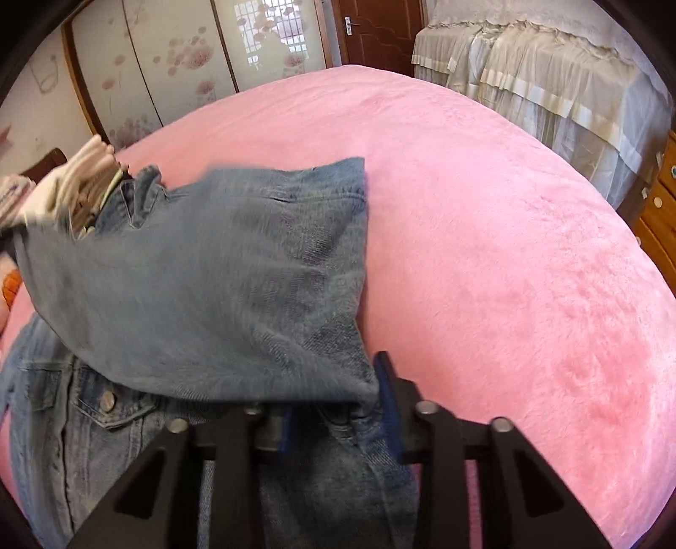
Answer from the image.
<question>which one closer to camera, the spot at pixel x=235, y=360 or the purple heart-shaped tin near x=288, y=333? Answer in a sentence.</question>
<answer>No purple heart-shaped tin in view, so I can't say.</answer>
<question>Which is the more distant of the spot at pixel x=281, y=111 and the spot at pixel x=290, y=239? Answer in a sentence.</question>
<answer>The spot at pixel x=281, y=111 is further away.</answer>
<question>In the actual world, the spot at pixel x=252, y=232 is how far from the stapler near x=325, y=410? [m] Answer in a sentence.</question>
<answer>This image doesn't seem to have a stapler in it.</answer>
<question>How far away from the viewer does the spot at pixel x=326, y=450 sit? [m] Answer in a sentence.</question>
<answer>I'd estimate 0.089 metres.</answer>
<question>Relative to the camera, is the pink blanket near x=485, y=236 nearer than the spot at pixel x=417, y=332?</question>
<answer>no</answer>
